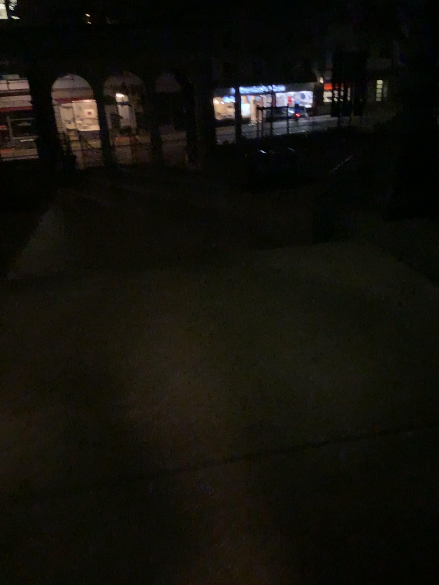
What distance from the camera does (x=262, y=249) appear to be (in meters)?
4.41

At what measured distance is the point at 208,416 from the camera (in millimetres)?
2299

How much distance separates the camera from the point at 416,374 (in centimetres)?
250

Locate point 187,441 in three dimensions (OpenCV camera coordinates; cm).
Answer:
(-14, 68, 214)

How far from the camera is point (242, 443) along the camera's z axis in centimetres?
211

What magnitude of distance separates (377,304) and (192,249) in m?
1.89

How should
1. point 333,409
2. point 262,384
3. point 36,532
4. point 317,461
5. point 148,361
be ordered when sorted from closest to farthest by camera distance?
point 36,532 → point 317,461 → point 333,409 → point 262,384 → point 148,361

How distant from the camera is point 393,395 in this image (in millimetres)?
2355

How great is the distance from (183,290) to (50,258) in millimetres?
1535

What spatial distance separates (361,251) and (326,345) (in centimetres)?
162

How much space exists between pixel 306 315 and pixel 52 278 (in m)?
2.10

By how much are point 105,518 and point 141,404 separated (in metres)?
0.67

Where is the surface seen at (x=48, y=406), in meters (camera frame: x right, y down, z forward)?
(-0.85, 0.60, 2.42)

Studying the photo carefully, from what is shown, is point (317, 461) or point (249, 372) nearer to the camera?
point (317, 461)

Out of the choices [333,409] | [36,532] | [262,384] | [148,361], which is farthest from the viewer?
[148,361]

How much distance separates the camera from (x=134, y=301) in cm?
350

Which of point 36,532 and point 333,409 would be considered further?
point 333,409

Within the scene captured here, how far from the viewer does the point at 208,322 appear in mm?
3160

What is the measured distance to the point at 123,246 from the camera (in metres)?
4.71

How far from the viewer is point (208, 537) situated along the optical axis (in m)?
1.70

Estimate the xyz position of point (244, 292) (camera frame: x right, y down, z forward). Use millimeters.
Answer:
(190, 47, 3543)

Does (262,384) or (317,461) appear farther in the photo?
(262,384)

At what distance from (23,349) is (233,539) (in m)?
1.85
